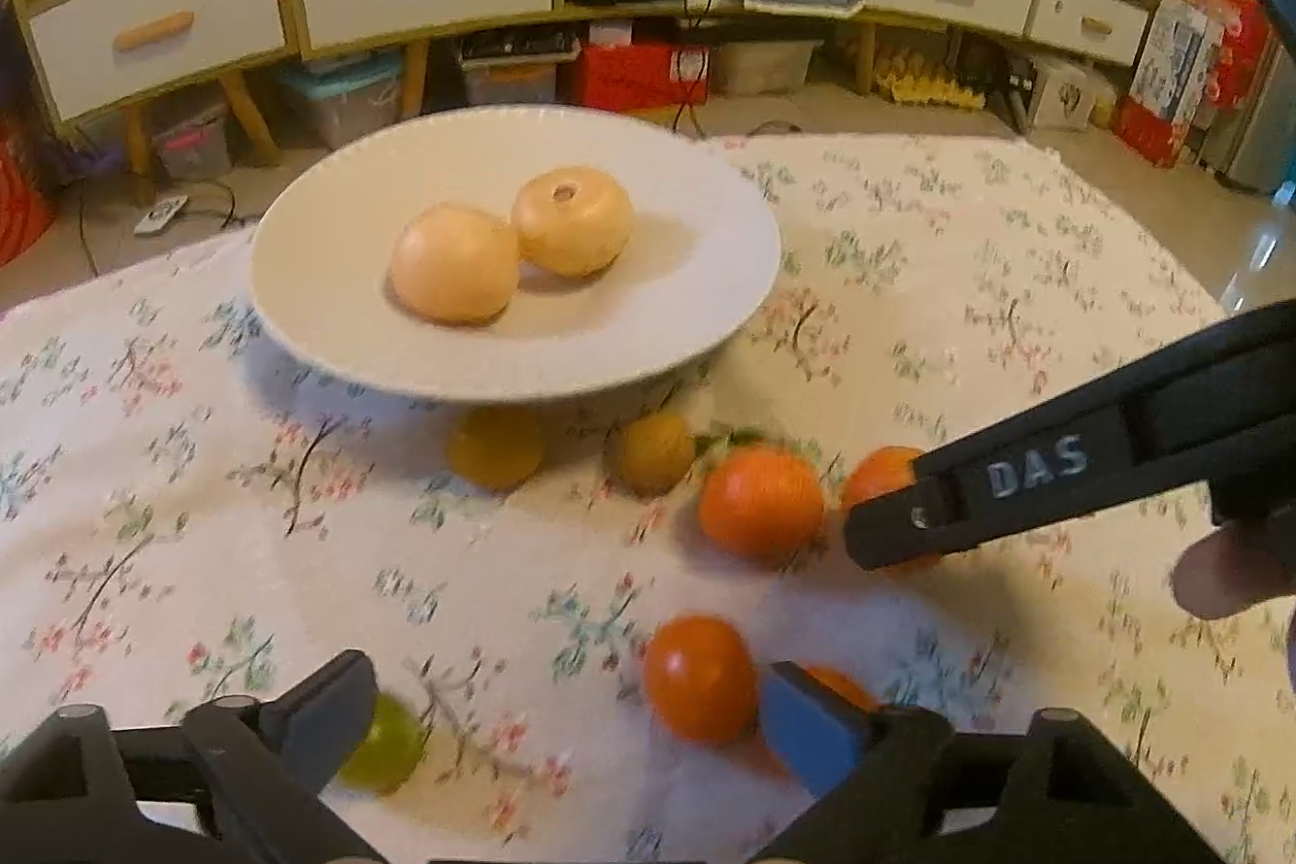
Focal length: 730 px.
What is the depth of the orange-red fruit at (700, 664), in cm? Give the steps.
True span ≈ 3.4 cm
Endpoints: (700, 616), (700, 742)
Span in the image = 742 - 616 = 126 px
Depth = focal length · true span / span in the image = 730 · 3.4 / 126 = 19.7 cm
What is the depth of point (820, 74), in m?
1.214
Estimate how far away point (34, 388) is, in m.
0.270
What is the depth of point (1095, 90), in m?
1.156
